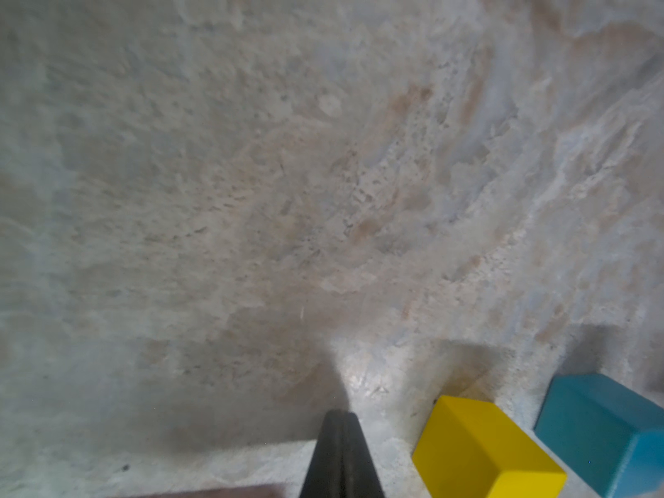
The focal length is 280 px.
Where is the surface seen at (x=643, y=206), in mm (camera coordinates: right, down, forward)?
(120, -15, 107)

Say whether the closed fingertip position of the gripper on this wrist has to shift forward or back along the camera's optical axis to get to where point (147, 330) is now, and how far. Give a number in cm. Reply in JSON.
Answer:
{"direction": "back", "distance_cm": 1.7}

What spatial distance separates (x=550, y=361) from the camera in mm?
114

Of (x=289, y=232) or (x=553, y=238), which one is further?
(x=553, y=238)

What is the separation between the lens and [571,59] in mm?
86

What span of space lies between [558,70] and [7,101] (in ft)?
0.45

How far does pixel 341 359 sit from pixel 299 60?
0.08 m

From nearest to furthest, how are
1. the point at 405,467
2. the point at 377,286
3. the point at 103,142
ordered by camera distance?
the point at 103,142
the point at 377,286
the point at 405,467

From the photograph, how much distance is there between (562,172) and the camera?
0.09 m

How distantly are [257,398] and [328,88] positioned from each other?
8.5 centimetres

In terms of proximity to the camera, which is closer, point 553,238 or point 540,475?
point 540,475

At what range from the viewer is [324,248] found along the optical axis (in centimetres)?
8.0

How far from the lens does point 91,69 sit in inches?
2.39

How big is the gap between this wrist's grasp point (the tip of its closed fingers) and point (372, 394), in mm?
17

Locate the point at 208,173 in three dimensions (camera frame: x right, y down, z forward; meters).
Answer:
(-0.030, -0.017, 0.070)

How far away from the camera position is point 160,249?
71mm

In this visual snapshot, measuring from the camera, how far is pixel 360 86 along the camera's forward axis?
74 millimetres

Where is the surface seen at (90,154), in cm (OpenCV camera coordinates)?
(-5.3, -1.9, 6.3)

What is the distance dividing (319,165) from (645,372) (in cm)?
18.6

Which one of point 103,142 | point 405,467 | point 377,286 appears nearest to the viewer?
point 103,142

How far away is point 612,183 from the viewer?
10.0 centimetres

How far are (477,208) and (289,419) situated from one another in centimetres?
8.9

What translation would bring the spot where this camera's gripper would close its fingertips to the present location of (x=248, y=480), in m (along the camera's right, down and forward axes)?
(-0.029, 0.017, 0.000)

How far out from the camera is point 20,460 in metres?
0.07

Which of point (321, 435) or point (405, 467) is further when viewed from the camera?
point (405, 467)

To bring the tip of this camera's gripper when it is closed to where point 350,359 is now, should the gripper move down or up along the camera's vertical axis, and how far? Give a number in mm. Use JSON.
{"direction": "up", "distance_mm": 22}

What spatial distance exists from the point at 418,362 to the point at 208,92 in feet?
0.32
